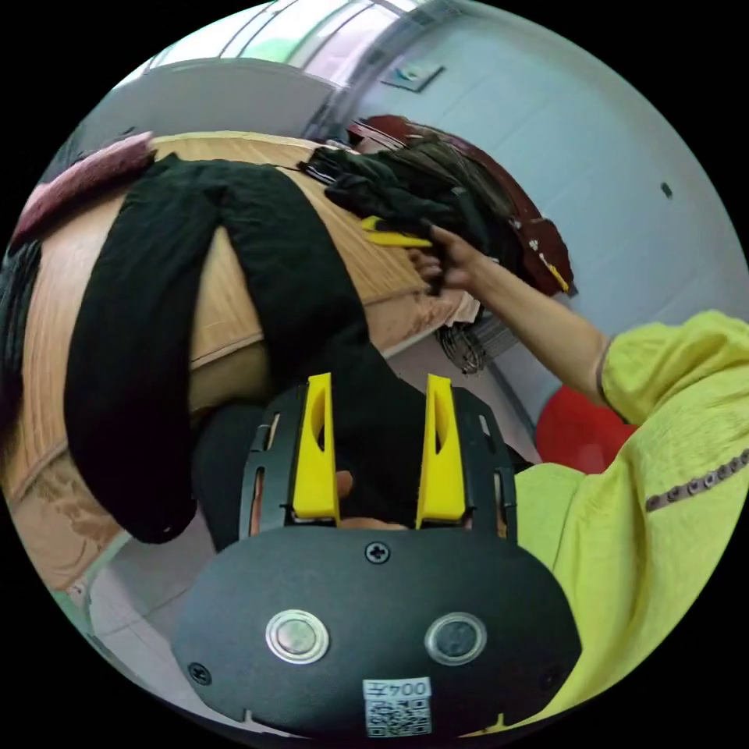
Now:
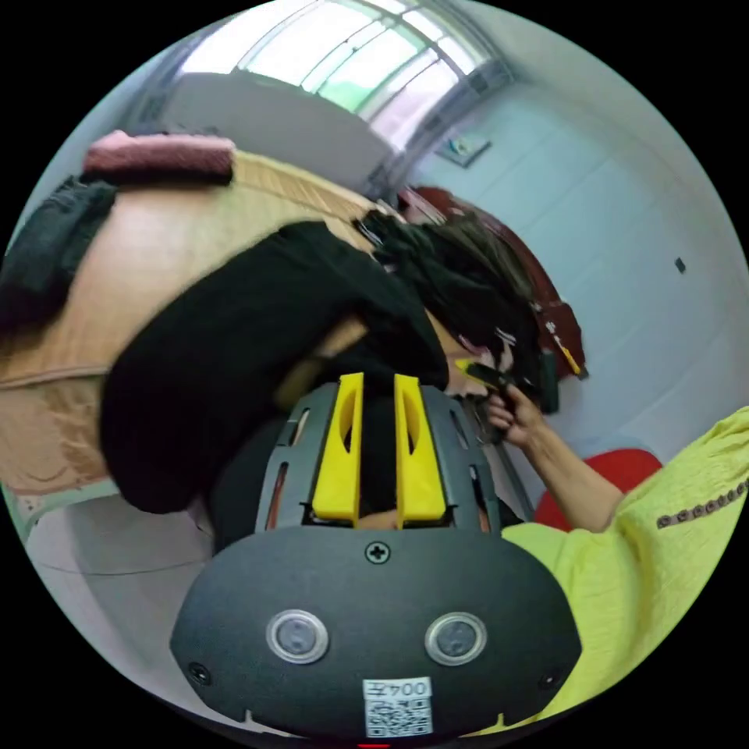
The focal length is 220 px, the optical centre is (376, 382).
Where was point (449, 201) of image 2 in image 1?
[406, 127]
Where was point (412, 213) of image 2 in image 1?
[365, 145]
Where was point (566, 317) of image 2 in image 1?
[550, 233]
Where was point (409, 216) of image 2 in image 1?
[363, 148]
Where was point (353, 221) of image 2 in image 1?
[299, 165]
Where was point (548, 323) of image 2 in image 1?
[531, 241]
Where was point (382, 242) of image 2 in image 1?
[335, 179]
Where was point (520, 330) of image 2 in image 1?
[503, 251]
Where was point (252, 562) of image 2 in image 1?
on the gripper
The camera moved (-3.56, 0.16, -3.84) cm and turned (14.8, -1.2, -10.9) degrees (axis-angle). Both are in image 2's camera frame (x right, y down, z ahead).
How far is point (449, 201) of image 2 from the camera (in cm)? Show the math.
In image 1: (406, 127)
Lens distortion: too large to triangulate
Depth: about 158.0 cm
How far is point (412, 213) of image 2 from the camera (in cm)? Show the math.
In image 1: (365, 145)
Lens distortion: too large to triangulate
Depth: about 174.2 cm
